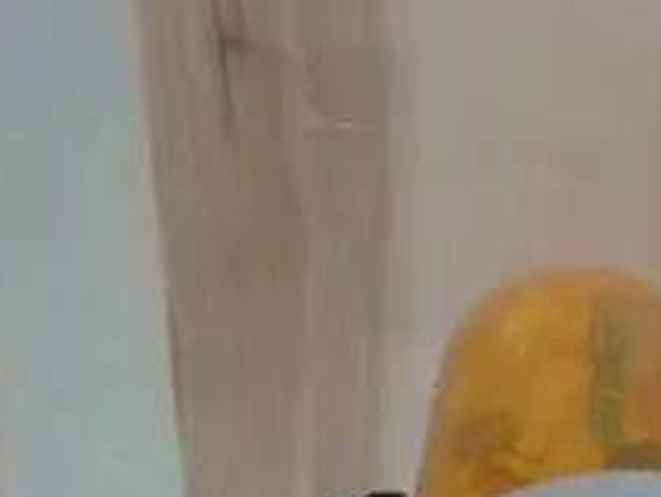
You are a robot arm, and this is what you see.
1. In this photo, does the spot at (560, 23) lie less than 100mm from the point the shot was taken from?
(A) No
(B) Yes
A
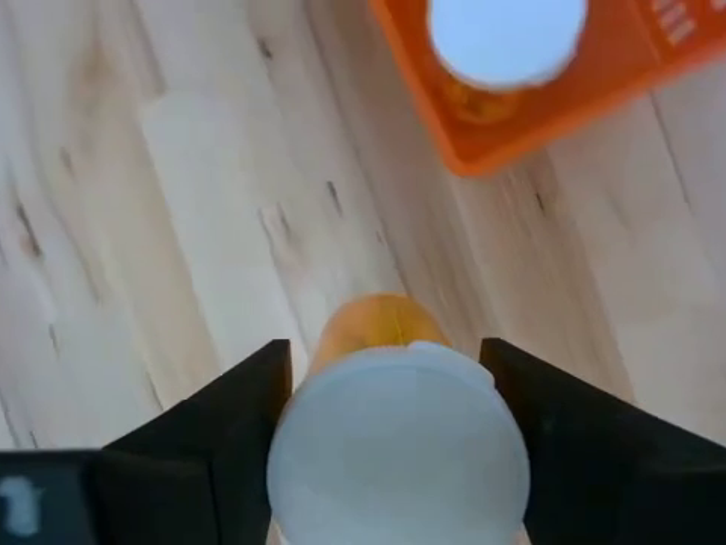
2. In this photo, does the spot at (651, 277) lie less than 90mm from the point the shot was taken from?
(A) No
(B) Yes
A
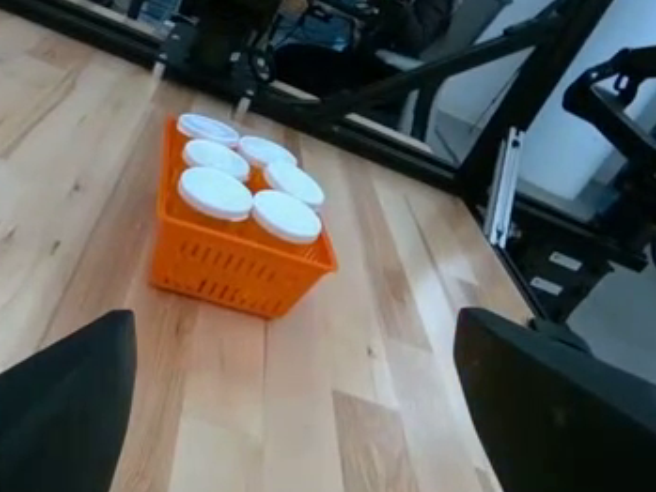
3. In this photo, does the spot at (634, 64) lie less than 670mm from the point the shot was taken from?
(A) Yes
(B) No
B
